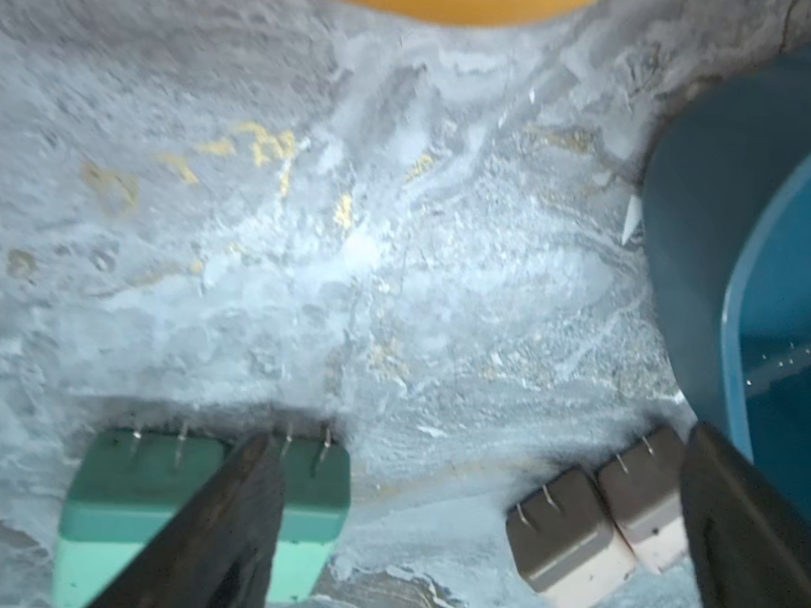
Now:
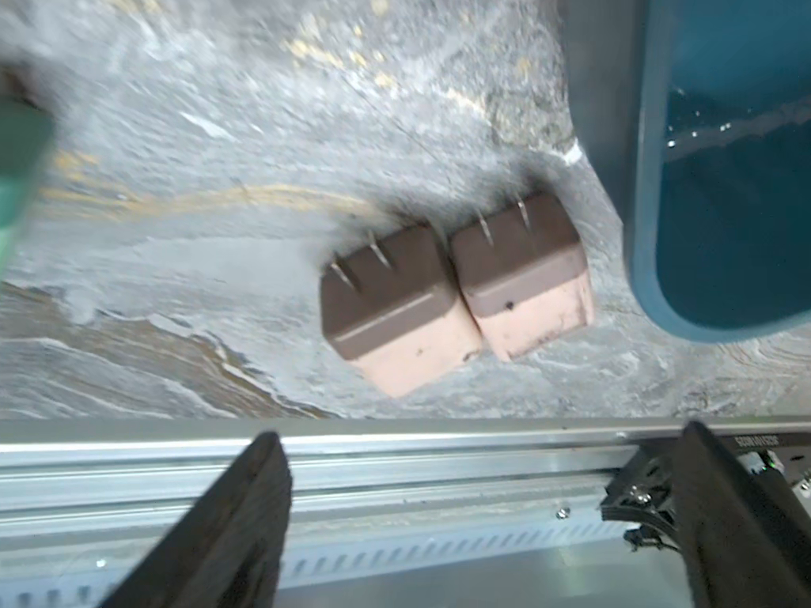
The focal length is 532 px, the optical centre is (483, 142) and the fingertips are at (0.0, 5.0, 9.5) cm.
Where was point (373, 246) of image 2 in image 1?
[543, 491]
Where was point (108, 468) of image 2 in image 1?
out of view
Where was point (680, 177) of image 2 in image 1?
[769, 405]
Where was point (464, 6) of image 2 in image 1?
[591, 324]
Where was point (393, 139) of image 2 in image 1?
[550, 413]
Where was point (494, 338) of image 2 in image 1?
[646, 557]
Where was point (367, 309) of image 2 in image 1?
[549, 549]
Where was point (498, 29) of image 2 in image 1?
[614, 331]
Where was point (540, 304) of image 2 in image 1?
[678, 525]
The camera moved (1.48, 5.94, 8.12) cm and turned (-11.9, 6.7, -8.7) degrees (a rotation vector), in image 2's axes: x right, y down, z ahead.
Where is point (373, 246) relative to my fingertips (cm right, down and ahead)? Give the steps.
In image 1: (543, 491)
Lens distortion: small, but non-square pixels can throw off triangulation
Estimated depth ≈ 16.1 cm
Right of the camera ≈ -3.3 cm
Down from the camera ≈ 2.9 cm
Offset = (right, down, depth) - fingertips = (-3.3, 2.9, 16.1) - (0.0, 5.0, 9.5) = (-3.3, -2.1, 6.6) cm
Between the fingers? no
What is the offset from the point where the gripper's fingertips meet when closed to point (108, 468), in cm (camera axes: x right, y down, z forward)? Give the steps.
In image 1: out of view, so can't triangulate
Estimated depth ≈ 20.4 cm
Right of the camera ≈ -14.4 cm
Down from the camera ≈ 11.7 cm
Offset = (right, down, depth) - fingertips = (-14.4, 11.7, 20.4) - (0.0, 5.0, 9.5) = (-14.4, 6.7, 10.9) cm
Between the fingers? no
